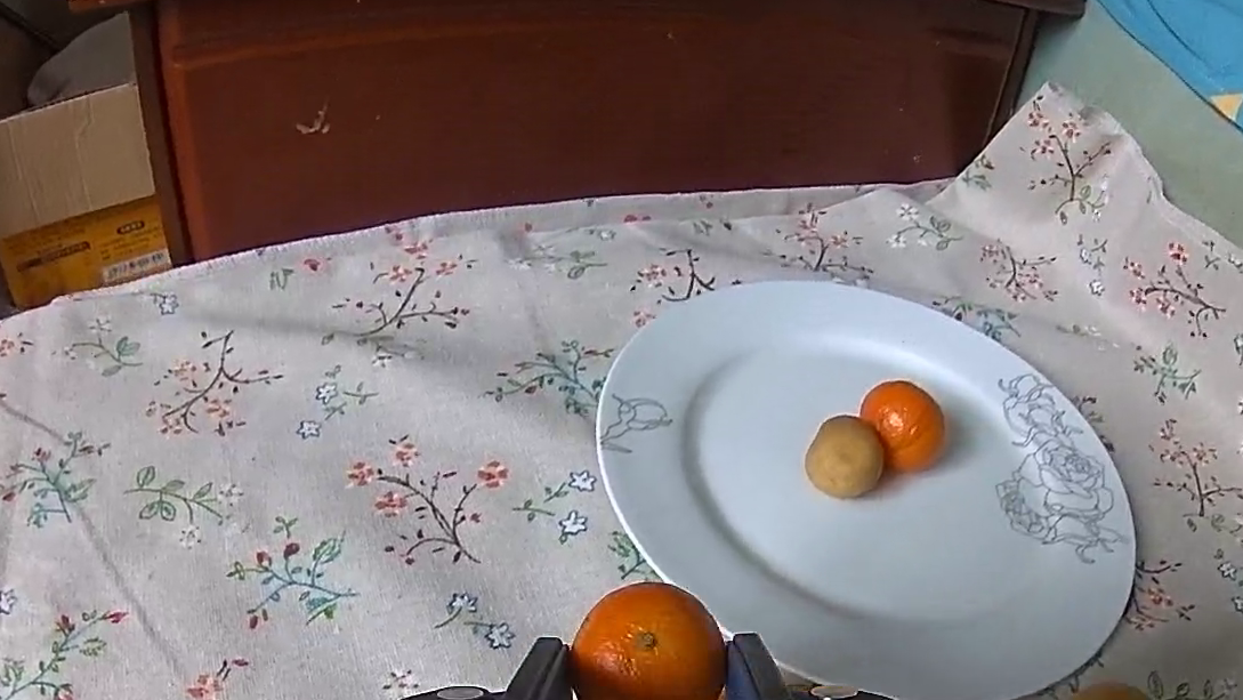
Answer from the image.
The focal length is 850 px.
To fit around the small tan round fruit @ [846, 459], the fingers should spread 2.6 centimeters.
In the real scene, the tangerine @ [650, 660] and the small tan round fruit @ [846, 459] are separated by 15.5 centimeters, point to point.
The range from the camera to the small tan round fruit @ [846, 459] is 27.8 centimeters.
